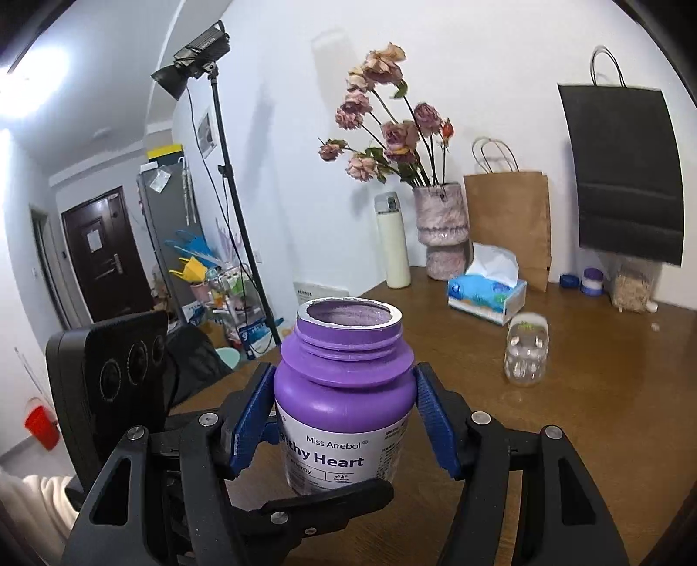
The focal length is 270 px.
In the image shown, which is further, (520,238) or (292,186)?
(292,186)

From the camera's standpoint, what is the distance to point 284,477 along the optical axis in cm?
24.1

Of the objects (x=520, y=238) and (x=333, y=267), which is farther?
(x=333, y=267)

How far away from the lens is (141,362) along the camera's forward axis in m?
0.101

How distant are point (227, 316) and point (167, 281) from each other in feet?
3.258

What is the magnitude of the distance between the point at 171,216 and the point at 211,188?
0.670 meters

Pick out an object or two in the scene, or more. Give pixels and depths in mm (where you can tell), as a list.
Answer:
- white flask (393,244): 625 mm
- tissue box (485,296): 429 mm
- small clear glass cup (525,358)
- light stand (226,173): 756 mm
- open purple supplement bottle (345,369): 86 mm

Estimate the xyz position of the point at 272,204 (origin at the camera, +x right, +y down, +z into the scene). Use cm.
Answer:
(-36.5, -46.0, 127.1)

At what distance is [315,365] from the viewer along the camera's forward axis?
0.293ft

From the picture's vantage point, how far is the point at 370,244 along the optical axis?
0.932m

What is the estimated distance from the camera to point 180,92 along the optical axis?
0.617 meters

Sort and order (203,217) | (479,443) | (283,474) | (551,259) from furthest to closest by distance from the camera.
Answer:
(203,217)
(551,259)
(283,474)
(479,443)

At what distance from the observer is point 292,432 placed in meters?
0.093

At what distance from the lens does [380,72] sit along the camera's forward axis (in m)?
0.330

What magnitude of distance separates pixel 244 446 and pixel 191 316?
8.708ft

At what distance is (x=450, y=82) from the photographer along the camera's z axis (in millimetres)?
477

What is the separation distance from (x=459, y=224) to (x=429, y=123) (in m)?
0.251

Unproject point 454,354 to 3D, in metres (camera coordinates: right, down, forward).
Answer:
(0.169, 0.091, 0.383)
